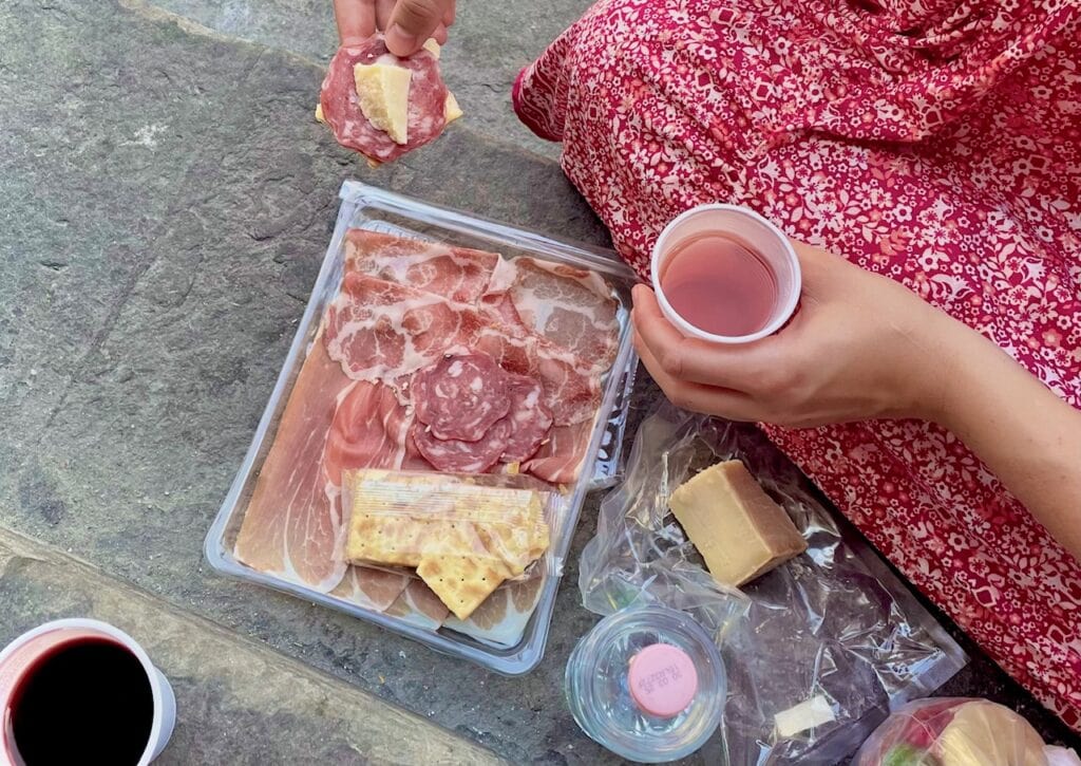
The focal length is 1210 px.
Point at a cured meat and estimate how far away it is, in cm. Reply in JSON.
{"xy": [298, 488], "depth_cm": 69.7}
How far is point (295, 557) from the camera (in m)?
0.690
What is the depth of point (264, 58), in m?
0.805
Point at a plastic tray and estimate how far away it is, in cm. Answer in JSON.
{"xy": [593, 466], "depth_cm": 72.1}
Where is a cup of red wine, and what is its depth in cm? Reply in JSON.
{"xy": [725, 275], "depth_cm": 57.1}
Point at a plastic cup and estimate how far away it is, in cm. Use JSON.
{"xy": [754, 240], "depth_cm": 54.9}
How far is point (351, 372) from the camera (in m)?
0.710
